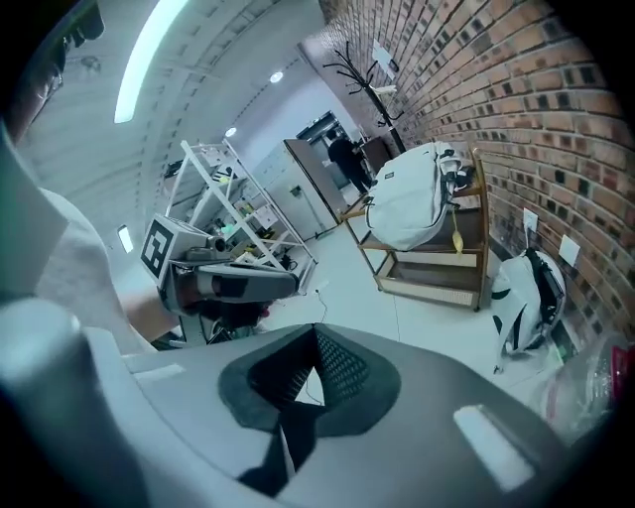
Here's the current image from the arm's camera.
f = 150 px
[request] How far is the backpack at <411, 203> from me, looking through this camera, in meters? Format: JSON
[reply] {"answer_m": 0.431}
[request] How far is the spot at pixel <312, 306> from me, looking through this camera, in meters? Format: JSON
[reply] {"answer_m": 1.430}
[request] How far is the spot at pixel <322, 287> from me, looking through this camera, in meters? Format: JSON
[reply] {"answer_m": 1.581}
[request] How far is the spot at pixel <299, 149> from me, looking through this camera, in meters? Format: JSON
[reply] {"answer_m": 2.475}
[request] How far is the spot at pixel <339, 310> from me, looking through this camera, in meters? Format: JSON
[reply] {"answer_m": 1.183}
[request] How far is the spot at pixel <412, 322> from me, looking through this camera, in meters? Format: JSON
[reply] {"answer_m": 0.745}
